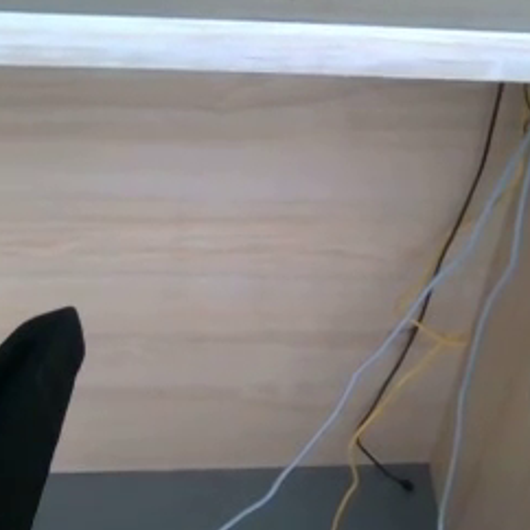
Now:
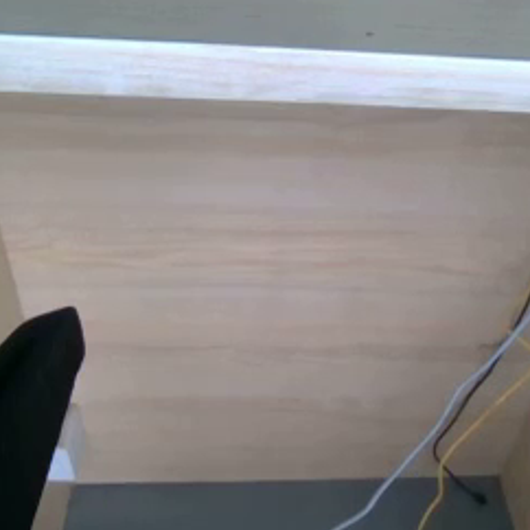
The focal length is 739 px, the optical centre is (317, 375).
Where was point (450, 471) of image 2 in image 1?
[374, 459]
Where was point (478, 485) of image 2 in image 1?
[403, 472]
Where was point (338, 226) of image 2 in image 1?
[230, 212]
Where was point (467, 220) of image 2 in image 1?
[359, 205]
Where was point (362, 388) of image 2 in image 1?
[277, 375]
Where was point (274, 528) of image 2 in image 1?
[198, 516]
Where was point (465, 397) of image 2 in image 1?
[382, 384]
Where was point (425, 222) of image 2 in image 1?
[318, 207]
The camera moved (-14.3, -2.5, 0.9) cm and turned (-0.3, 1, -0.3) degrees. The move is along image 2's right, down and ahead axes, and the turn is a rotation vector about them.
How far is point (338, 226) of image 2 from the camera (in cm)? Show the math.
Same point in image 1: (230, 212)
Lens distortion: small
With the camera's turn undone = (230, 212) rotated by (0.3, -1, 0.3) degrees = (218, 207)
Disparity in x = 218 - 338 = -120 px
Pixels from centre = 218 - 317 = -99 px
Depth = (focal length * move right - pixels from centre * move ahead) / disparity = (739 * (-14.3) - (-99) * 0.9) / (-120) = (-10567.7 - (-89.1)) / (-120) = -10478.6 / (-120) = 87.3 cm
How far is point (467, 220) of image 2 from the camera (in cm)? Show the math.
Same point in image 1: (359, 205)
Lens distortion: small
With the camera's turn undone = (359, 205) rotated by (0.3, -1, 0.3) degrees = (347, 201)
Disparity in x = 347 - 467 = -120 px
Pixels from centre = 347 - 317 = 30 px
Depth = (focal length * move right - pixels from centre * move ahead) / disparity = (739 * (-14.3) - 30 * 0.9) / (-120) = (-10567.7 - 27) / (-120) = -10594.7 / (-120) = 88.3 cm
